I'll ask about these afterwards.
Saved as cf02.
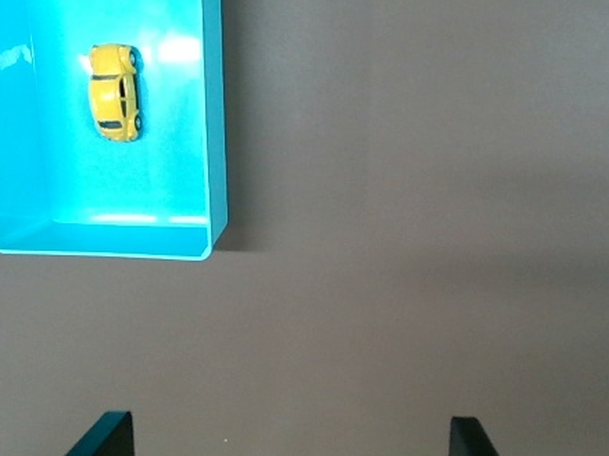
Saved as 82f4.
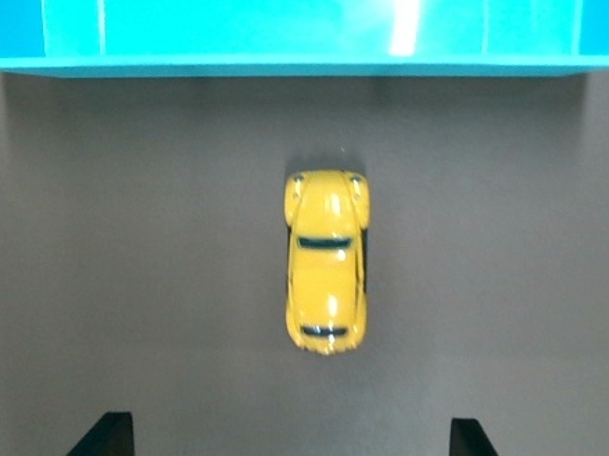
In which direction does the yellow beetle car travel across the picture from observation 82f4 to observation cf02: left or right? left
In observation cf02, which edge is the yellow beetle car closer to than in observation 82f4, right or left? left
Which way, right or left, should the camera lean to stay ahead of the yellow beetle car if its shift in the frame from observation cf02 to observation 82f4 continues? right
